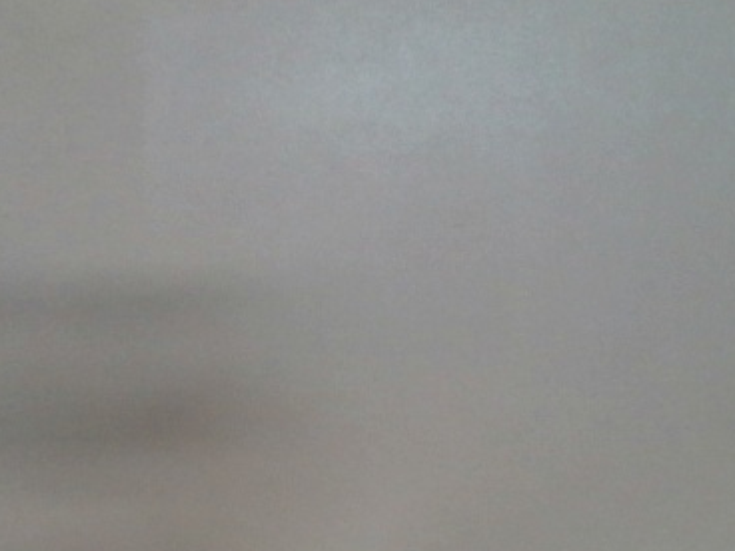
Compute the depth of the spot at x=220, y=310 in camera coordinates. (in centimetres) Roughly is fine. -> 61
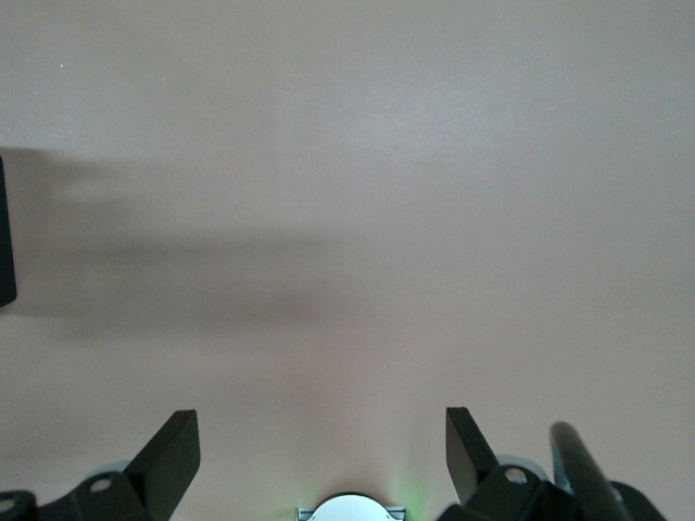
Compute the depth of the spot at x=215, y=342 in camera coordinates. (in centimetres) Roughly is fine. -> 66
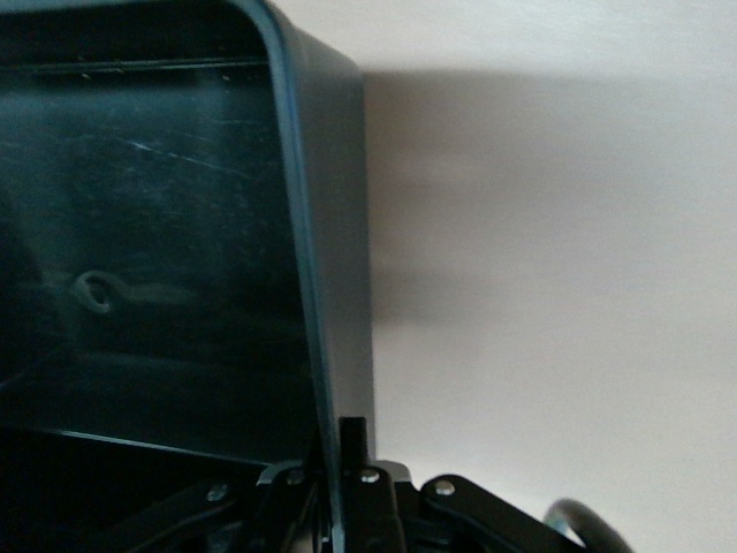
Compute the depth of the spot at x=53, y=294 in camera coordinates. (in centimetres) Roughly is fine. -> 28
